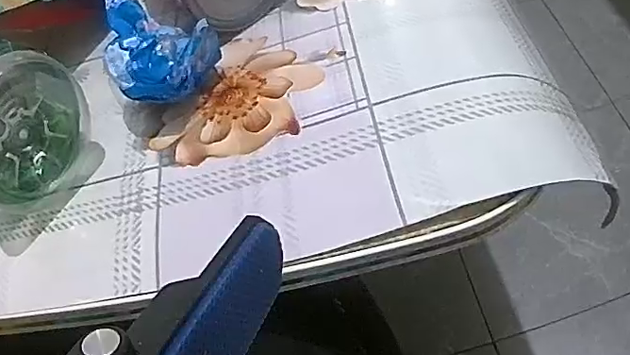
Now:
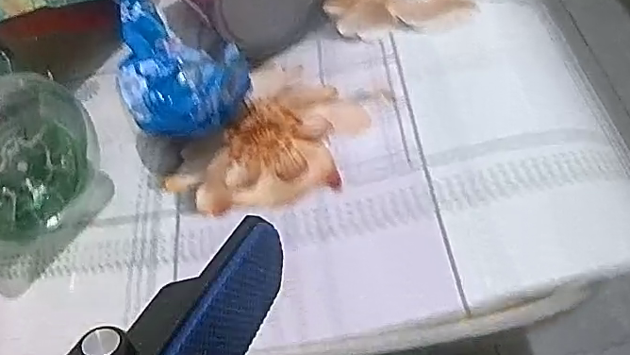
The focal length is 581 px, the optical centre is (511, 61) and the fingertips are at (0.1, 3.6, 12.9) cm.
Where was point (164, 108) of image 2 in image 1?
[144, 74]
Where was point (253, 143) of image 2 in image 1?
[223, 104]
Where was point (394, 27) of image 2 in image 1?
out of view
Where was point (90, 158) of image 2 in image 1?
[82, 129]
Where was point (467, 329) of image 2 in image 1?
[405, 240]
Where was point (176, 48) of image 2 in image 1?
[154, 27]
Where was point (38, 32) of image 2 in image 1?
[31, 26]
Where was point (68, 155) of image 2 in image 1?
[63, 124]
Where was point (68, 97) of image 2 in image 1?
[62, 74]
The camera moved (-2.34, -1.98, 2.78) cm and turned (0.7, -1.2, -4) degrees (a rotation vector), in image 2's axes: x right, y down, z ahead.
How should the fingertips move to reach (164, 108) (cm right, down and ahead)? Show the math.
Match in image 1: (144, 74)
Lens distortion: too large to triangulate
Depth by eye ≈ 19.2 cm
Right of the camera ≈ -13.2 cm
Down from the camera ≈ 1.8 cm
Offset = (right, down, depth) − fingertips = (-13.2, 1.8, 19.2) − (0.1, 3.6, 12.9) = (-13.3, -1.8, 6.3) cm
Would closing now pinch that exact spot? no
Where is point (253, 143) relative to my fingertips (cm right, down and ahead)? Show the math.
Match in image 1: (223, 104)
Lens distortion: too large to triangulate
Depth by eye ≈ 21.9 cm
Right of the camera ≈ -10.5 cm
Down from the camera ≈ 3.4 cm
Offset = (right, down, depth) − fingertips = (-10.5, 3.4, 21.9) − (0.1, 3.6, 12.9) = (-10.6, -0.2, 9.0) cm
Would closing now pinch that exact spot? no
